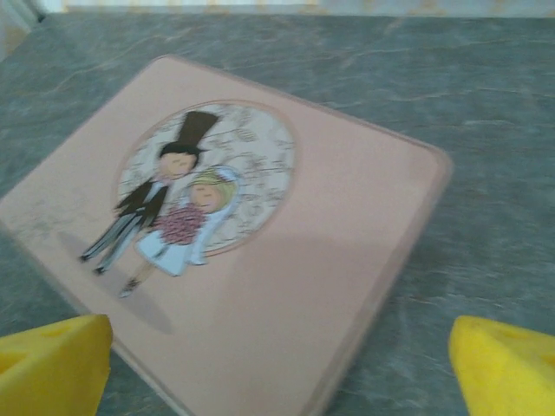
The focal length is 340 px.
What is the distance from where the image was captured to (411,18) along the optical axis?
378 millimetres

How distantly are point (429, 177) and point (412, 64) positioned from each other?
21.5 centimetres

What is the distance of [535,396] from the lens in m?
0.064

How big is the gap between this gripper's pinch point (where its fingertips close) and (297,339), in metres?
0.062

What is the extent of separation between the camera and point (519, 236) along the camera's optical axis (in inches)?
9.34

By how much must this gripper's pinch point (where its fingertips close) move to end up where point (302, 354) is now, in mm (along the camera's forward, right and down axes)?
(53, 9, 29)

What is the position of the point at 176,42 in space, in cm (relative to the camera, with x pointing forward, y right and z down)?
(44.0, -13.7, -21.3)

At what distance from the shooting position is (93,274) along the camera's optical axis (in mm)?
186

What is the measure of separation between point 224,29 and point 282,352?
0.414 meters

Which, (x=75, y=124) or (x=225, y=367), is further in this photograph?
(x=75, y=124)

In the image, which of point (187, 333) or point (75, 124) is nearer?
point (187, 333)

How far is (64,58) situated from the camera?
0.474 metres

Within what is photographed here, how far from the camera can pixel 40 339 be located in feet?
0.249

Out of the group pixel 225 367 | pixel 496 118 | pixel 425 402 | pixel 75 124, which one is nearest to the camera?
pixel 225 367

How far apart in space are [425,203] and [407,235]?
2.0 centimetres

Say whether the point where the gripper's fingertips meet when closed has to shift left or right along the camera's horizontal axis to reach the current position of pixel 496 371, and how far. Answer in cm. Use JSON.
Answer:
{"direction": "right", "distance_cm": 4.8}

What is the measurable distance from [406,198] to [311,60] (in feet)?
0.836

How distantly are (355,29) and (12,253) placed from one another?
0.424 metres

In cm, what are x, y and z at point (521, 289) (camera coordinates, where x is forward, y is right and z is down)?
(22.0, 15.8, 5.5)

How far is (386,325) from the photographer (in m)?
0.224

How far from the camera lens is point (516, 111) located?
0.952 ft

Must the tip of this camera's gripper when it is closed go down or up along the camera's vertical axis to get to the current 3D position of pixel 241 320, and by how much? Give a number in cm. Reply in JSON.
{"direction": "down", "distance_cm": 1.9}

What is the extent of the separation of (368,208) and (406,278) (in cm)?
9.0

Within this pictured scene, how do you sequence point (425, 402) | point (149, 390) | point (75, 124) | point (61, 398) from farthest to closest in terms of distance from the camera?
point (75, 124), point (149, 390), point (425, 402), point (61, 398)

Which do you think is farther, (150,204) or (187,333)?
(150,204)

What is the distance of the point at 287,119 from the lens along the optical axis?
0.215m

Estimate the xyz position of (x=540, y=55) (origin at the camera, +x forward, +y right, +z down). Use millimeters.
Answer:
(316, 244, -140)
